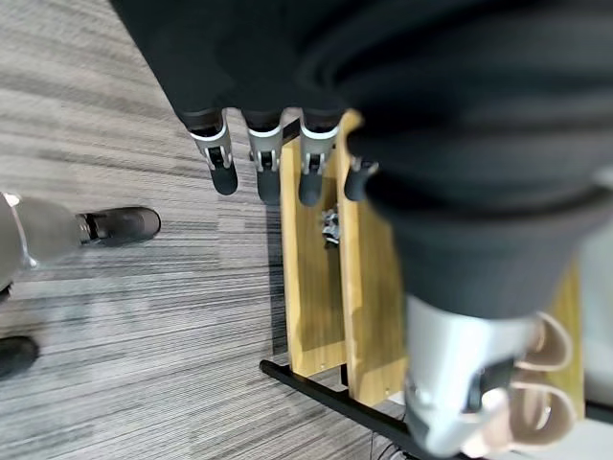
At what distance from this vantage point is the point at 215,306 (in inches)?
25.99

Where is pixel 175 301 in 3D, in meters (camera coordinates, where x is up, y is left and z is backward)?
(-0.109, 0.285, -0.613)

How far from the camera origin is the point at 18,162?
0.475m

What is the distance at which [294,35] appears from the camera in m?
0.056

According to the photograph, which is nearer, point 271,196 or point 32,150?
point 271,196

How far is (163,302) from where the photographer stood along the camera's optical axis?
0.599 m

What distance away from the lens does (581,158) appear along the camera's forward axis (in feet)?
0.145

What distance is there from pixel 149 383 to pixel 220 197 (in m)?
0.402

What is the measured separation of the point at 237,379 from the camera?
2.244 ft

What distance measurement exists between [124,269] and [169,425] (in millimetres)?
323

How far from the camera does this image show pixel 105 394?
538mm

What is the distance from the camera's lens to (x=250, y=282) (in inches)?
28.14

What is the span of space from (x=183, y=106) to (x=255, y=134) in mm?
51

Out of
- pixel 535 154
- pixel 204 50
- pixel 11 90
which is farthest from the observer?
pixel 11 90

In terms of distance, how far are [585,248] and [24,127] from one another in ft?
2.951

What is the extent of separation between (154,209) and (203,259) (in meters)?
0.138

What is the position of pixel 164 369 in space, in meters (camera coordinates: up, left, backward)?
(-0.241, 0.300, -0.596)

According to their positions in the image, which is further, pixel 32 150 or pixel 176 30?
pixel 32 150

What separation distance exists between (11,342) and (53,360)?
0.067 m

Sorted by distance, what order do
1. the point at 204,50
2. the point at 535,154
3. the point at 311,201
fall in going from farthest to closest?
the point at 311,201
the point at 204,50
the point at 535,154

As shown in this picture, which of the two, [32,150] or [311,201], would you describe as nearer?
[311,201]

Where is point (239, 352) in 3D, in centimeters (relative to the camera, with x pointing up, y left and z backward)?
(-24.1, 17.3, -69.2)

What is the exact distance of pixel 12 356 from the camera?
0.445m
